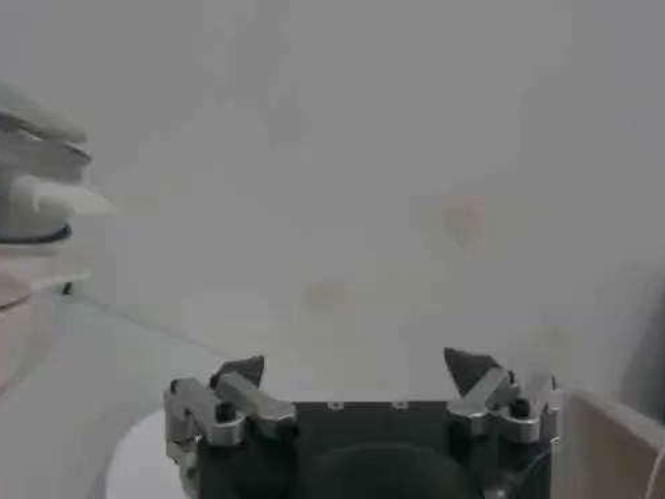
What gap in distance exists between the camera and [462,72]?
0.670 meters

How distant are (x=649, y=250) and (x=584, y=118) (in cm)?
24.3

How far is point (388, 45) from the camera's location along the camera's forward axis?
0.661 metres

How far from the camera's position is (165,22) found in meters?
0.649

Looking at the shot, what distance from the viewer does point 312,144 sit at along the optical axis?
0.674m

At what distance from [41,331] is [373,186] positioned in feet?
1.589

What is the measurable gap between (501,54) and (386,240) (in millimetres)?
331

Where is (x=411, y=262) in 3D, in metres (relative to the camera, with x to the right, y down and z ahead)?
(0.124, 0.021, 0.699)

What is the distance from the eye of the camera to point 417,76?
668 millimetres

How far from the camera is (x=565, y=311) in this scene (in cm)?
71.9

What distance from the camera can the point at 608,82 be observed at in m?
0.679

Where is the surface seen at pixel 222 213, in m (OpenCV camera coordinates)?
(-0.168, -0.055, 0.679)

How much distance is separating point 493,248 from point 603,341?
0.821 ft

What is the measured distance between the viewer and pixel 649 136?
0.692 metres

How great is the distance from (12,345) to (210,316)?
0.313 meters

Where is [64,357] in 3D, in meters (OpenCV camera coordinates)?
(-0.304, 0.122, 0.497)

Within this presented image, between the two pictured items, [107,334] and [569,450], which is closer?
[107,334]

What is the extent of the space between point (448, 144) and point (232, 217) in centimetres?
35.2

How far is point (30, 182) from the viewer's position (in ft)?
1.051
